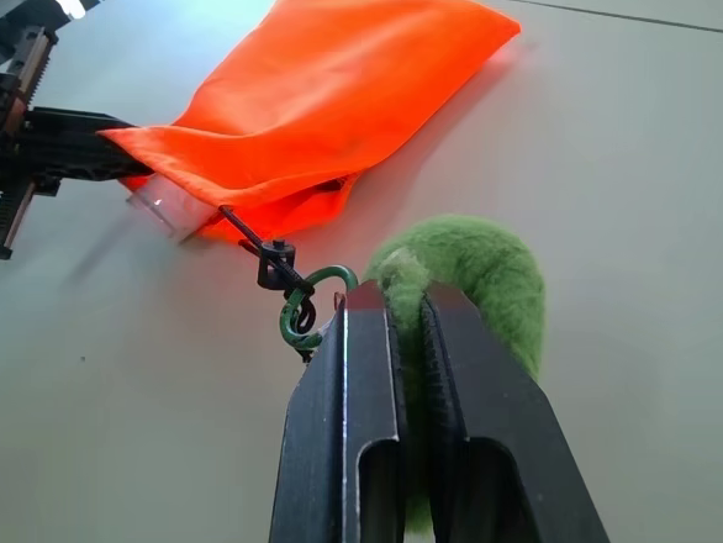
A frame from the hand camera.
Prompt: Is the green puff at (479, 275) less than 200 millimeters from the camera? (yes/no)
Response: yes

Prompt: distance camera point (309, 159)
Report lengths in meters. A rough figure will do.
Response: The camera is 0.24 meters from point (309, 159).

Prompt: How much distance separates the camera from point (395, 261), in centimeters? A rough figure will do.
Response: Roughly 10 centimeters from the viewpoint.

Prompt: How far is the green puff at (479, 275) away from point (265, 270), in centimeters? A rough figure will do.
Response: My estimate is 5 centimeters.

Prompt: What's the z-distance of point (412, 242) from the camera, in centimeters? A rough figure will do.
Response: That's 11 centimeters.

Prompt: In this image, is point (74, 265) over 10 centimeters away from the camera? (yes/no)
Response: yes

